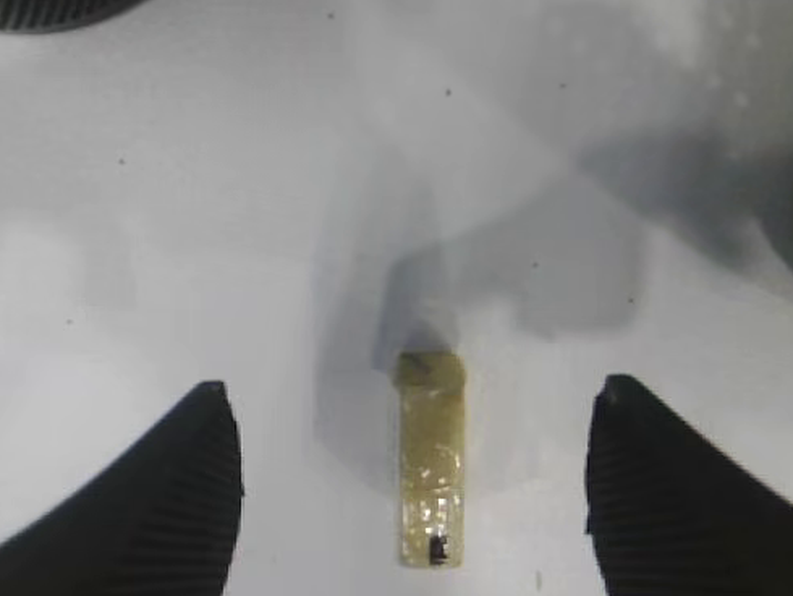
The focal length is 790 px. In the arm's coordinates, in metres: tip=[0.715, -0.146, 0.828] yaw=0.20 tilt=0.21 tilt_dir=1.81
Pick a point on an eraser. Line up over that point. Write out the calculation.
Eraser: pixel (432, 460)
Going straight down, the gripper lands at: (406, 341)
Error right in the image: about 0.005 m
Error up in the image: about -0.015 m
Image right, in the arm's axes = (cos(yaw), sin(yaw)) = (cos(0.20), sin(0.20)) = (0.980, 0.199)
Image up, in the arm's axes = (-sin(yaw), cos(yaw)) = (-0.199, 0.980)
Move = error right * image right + error up * image up = 0.005 * (0.980, 0.199) + (-0.015) * (-0.199, 0.980) = (0.008, -0.014) m
Target = tip + move = (0.715, -0.146) + (0.008, -0.014) = (0.723, -0.160) m
Distance to move = sqrt(0.008^2 + (-0.014)^2) = 0.016 m
Lined up already (within 0.02 m)? 0.016 < 0.02, so yes
